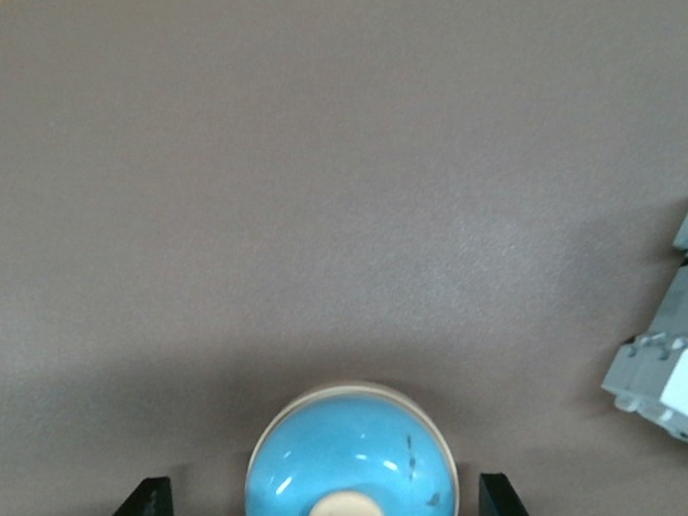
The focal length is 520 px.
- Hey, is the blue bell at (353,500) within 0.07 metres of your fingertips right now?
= yes
